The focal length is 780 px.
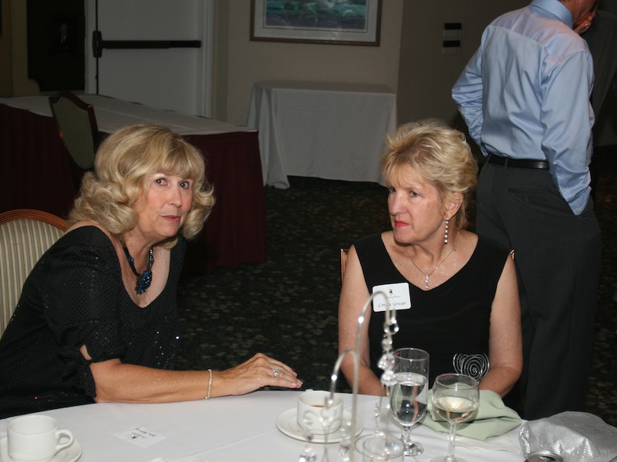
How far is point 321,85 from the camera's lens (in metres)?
7.26

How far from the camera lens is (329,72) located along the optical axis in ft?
24.8

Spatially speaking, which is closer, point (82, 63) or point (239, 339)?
point (239, 339)

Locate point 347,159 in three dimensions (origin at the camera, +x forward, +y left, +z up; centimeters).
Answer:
(701, -35, 64)

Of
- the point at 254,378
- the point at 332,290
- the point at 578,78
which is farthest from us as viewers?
the point at 332,290

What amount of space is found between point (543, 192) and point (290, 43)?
5059 millimetres

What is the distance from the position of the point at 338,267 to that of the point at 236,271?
629mm

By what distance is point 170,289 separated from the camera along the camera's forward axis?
2.06m

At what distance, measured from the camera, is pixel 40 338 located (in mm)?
1812

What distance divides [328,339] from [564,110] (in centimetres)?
160

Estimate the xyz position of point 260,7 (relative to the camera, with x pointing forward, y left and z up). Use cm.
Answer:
(741, 46, 212)

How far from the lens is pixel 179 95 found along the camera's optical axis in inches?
297

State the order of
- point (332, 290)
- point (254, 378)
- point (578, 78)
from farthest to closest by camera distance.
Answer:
point (332, 290) > point (578, 78) > point (254, 378)

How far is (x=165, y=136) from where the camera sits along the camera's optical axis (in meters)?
1.95

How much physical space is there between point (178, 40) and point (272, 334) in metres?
4.38

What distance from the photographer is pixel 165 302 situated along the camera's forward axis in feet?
6.64

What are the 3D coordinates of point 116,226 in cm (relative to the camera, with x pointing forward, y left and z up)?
(189, 46, 1)

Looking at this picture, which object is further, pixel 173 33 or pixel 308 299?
pixel 173 33

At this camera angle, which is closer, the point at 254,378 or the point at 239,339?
the point at 254,378

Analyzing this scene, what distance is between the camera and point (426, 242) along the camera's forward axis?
6.97ft

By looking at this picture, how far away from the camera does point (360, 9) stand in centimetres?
740

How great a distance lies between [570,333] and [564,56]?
998 millimetres

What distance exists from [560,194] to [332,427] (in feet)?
5.46
